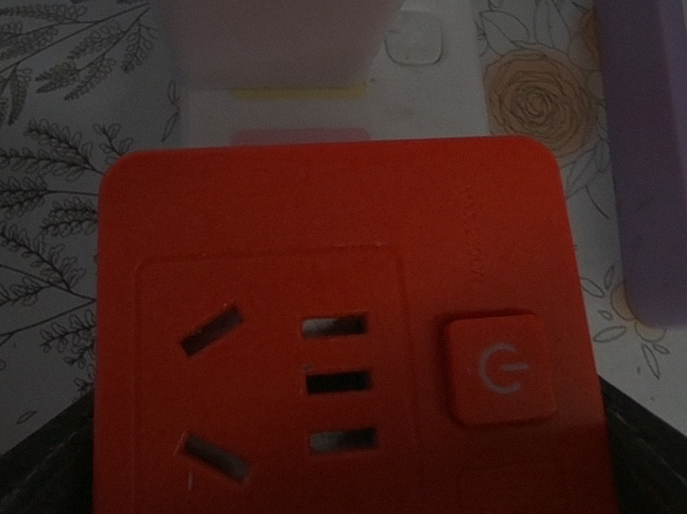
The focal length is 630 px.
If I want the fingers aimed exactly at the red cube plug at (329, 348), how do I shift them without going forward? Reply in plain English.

0.3 centimetres to the left and 2.5 centimetres up.

